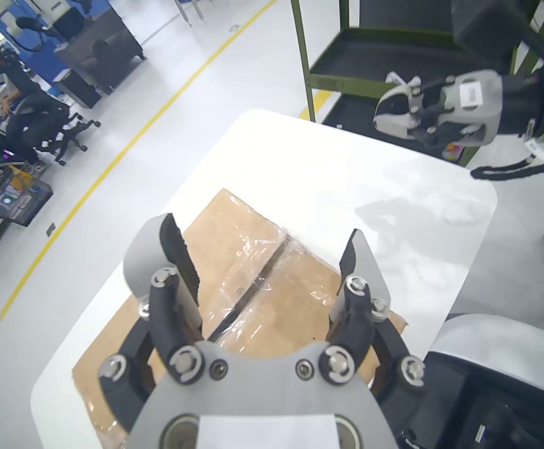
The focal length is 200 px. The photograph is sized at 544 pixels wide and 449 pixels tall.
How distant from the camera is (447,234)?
0.311 metres

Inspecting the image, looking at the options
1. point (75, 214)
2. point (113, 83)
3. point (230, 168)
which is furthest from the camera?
point (113, 83)

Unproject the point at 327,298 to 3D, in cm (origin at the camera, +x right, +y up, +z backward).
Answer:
(5.5, -6.4, -17.9)

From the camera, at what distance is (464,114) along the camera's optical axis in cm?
17.7

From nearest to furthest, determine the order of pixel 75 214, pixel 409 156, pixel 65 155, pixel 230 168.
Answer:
pixel 409 156, pixel 230 168, pixel 75 214, pixel 65 155

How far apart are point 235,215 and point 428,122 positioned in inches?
9.19

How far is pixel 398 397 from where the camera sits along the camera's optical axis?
0.198 feet

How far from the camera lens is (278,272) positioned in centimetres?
19.9

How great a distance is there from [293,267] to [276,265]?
0.017 m

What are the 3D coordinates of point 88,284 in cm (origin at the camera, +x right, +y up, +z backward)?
(-122.1, -39.7, -133.8)

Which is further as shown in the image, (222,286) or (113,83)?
(113,83)

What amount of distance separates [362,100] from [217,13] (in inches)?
111.40

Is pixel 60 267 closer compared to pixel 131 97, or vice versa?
pixel 60 267

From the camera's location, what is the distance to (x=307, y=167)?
1.442 ft

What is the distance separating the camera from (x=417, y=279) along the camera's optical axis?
11.88 inches

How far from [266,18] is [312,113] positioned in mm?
2067

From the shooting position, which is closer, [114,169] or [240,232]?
[240,232]

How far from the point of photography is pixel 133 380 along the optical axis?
2.60 inches

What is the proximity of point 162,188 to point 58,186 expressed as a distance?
150.1 cm

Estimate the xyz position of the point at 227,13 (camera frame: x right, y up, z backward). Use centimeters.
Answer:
(-48.0, 272.8, -241.4)

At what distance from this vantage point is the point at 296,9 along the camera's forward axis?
595mm

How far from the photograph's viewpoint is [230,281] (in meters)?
0.213

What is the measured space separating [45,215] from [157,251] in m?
2.766
